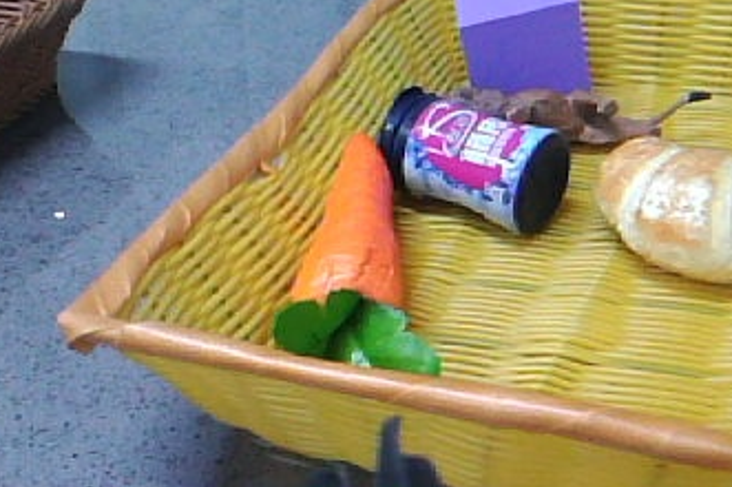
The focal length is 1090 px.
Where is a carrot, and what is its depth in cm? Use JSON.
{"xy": [352, 251], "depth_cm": 40.0}
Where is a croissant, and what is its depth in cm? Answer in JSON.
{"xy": [710, 213], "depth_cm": 42.3}
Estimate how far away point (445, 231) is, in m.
0.494
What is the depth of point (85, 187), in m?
0.565
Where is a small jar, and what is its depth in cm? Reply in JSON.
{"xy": [476, 160], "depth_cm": 47.4}
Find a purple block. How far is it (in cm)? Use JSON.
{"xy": [518, 25], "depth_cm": 53.5}
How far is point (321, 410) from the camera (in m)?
0.325
